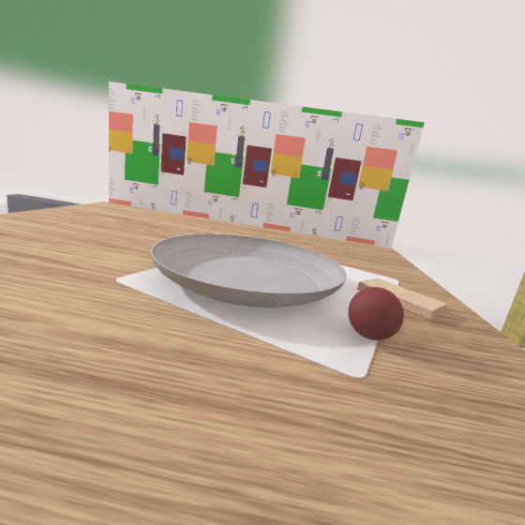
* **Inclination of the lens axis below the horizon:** 16°
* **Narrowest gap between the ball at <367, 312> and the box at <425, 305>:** 9.3cm
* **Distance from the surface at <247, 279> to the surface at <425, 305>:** 23.5cm
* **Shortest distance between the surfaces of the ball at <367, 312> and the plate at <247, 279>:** 2.5cm
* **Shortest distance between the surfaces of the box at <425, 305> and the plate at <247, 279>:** 4.1cm
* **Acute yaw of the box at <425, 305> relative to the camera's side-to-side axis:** 49°
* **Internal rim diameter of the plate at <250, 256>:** 25.6cm
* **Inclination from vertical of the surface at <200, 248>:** 54°
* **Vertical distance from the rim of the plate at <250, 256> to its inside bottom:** 2.9cm
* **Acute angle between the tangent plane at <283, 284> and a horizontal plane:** 0°
